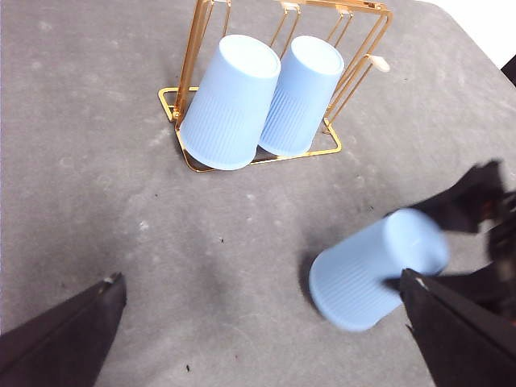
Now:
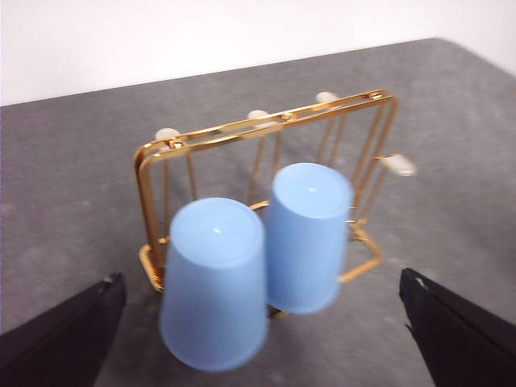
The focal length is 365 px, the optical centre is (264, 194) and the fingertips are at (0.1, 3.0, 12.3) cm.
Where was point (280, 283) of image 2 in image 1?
[273, 124]
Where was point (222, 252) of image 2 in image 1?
[252, 68]
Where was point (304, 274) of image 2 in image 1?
[292, 120]
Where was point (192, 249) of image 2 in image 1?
[232, 60]
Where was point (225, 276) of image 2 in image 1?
[250, 85]
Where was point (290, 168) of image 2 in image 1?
[304, 37]
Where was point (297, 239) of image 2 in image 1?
[298, 87]
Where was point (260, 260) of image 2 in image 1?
[272, 88]
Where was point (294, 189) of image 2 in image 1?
[305, 50]
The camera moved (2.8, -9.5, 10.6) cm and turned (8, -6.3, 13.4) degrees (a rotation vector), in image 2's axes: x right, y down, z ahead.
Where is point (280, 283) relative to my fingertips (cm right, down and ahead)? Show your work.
Same point in image 1: (273, 124)
Lens distortion: small
Without the rotation = (273, 124) rotated by (-8, 6.3, -13.4) degrees = (302, 170)
Shift in y = 170 - 283 = -113 px
Pixels from centre = 170 - 194 = -24 px
Depth = (focal length * move down - pixels from centre * move ahead) / shift = (365 * (-9.5) - (-24) * 10.6) / (-113) = (-3467.5 - (-254.4)) / (-113) = -3213.1 / (-113) = 28.4 cm
Right of the camera = (x - centre x) * depth / focal length = (280 - 264) * 28.4 / 365 = 1.2 cm
Down from the camera = (y - centre y) * depth / focal length = (283 - 194) * 28.4 / 365 = 6.9 cm
Offset = (right, down, depth) - fingertips = (1.2, 6.9, 28.4) - (0.1, 3.0, 12.3) = (1.1, 3.9, 16.1) cm
Between the fingers? no
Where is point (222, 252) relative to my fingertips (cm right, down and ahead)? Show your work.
Same point in image 1: (252, 68)
Lens distortion: small
Without the rotation = (252, 68) rotated by (-8, 6.3, -13.4) degrees = (270, 124)
Shift in y = 124 - 252 = -128 px
Pixels from centre = 124 - 194 = -70 px
Depth = (focal length * move down - pixels from centre * move ahead) / shift = (365 * (-9.5) - (-70) * 10.6) / (-128) = (-3467.5 - (-742)) / (-128) = -2725.5 / (-128) = 21.3 cm
Right of the camera = (x - centre x) * depth / focal length = (222 - 264) * 21.3 / 365 = -2.5 cm
Down from the camera = (y - centre y) * depth / focal length = (252 - 194) * 21.3 / 365 = 3.4 cm
Offset = (right, down, depth) - fingertips = (-2.5, 3.4, 21.3) - (0.1, 3.0, 12.3) = (-2.6, 0.4, 9.0) cm
Between the fingers? no
